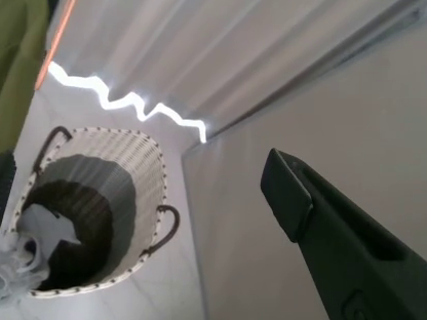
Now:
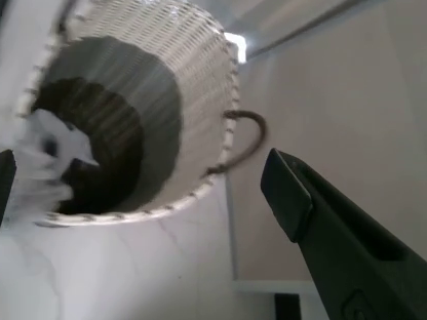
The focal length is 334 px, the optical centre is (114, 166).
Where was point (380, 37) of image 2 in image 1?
[291, 126]
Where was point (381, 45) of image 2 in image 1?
[293, 132]
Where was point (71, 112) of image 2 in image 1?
[58, 203]
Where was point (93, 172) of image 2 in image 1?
[78, 249]
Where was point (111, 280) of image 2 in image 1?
out of view
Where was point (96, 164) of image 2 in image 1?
[79, 243]
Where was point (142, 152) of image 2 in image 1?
[112, 231]
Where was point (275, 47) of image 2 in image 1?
[222, 132]
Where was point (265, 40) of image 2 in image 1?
[217, 124]
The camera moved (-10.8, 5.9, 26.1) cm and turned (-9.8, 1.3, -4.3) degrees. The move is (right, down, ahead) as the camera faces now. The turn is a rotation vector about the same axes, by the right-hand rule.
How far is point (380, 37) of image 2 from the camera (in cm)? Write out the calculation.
In image 1: (291, 126)
Lens distortion: too large to triangulate
Estimated depth ≈ 91.3 cm
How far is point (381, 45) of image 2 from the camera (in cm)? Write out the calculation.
In image 1: (293, 132)
Lens distortion: too large to triangulate
Estimated depth ≈ 90.8 cm
